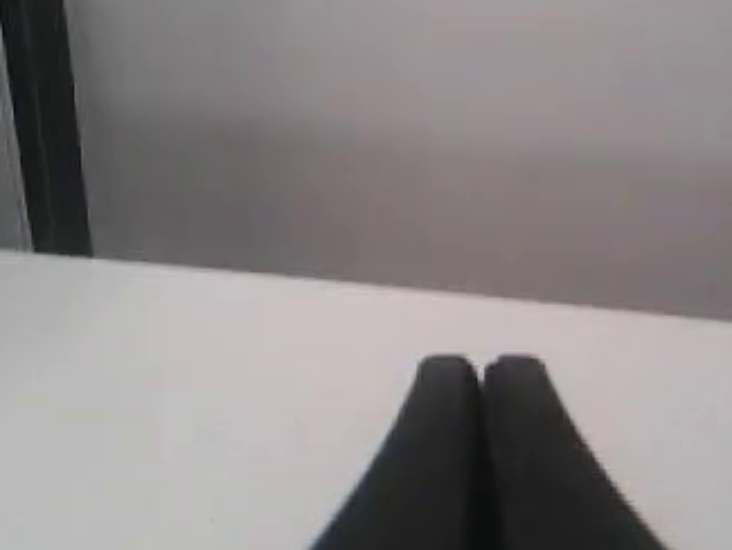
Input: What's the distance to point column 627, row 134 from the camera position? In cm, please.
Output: Approx. 105.6 cm
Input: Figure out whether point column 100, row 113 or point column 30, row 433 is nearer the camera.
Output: Point column 30, row 433
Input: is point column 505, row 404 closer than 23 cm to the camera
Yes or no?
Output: Yes
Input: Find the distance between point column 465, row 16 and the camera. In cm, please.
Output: Approx. 102.6 cm
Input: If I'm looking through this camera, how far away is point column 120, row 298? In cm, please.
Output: Approx. 71.5 cm
